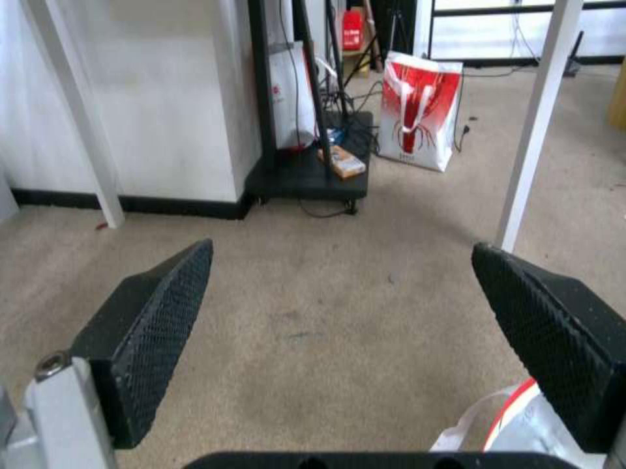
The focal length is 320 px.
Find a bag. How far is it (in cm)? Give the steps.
Pixel: (420, 86)
Edges: (381, 107), (455, 116)
Apparent size = sqrt((455 - 381)^2 + (116 - 107)^2) = 75 px
Physical size: about 27.4 cm
Depth = focal length * physical size / apparent size = 320 * 27.4 / 75 = 116.9 cm
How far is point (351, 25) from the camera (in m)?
2.20
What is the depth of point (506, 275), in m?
0.10
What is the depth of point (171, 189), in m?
1.05
